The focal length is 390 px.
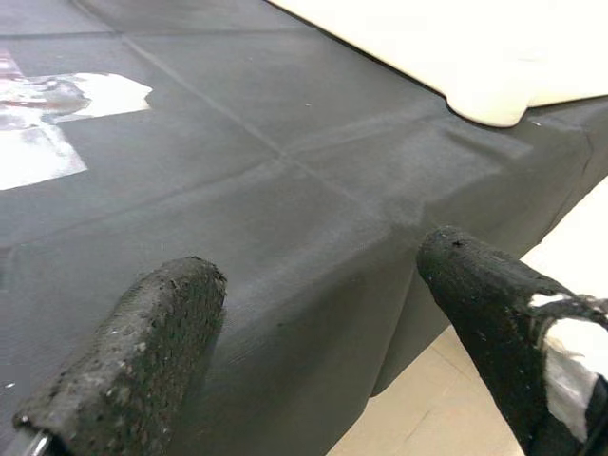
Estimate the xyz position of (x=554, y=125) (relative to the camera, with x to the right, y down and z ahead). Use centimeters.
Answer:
(17.8, -7.5, 27.9)

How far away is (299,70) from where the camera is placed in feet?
0.953

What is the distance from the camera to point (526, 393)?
0.216 ft

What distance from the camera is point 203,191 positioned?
157 mm

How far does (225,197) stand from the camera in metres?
0.157

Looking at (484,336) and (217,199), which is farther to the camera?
(217,199)

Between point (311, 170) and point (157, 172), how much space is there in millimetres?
69

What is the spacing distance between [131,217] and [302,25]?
0.342 metres

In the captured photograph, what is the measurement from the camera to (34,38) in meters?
0.250

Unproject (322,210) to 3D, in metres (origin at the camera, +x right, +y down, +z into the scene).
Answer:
(0.005, -0.008, 0.162)

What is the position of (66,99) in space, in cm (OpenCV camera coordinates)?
(-12.4, -6.6, 19.5)

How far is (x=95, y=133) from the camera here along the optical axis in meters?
0.175

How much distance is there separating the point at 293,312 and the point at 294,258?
0.024 m

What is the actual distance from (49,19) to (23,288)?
272 mm

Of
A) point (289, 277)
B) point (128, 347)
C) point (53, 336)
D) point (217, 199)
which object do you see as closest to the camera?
point (128, 347)

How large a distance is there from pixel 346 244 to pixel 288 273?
31 millimetres

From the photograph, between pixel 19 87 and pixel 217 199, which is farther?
pixel 19 87

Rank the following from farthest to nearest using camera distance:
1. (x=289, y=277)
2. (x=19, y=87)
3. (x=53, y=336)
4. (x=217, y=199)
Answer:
(x=19, y=87) → (x=217, y=199) → (x=289, y=277) → (x=53, y=336)

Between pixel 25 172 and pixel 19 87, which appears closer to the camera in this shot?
pixel 25 172

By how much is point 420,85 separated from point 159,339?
299 mm

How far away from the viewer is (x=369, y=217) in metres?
0.162

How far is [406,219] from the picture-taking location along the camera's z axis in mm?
165

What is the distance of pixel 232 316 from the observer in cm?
10.9
